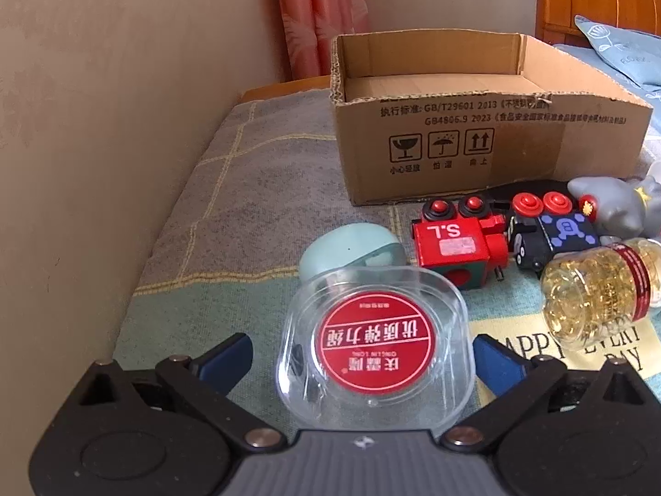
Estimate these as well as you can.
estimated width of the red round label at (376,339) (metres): 0.044
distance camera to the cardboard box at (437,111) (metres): 0.185
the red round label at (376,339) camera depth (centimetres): 12.5
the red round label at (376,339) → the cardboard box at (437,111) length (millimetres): 135
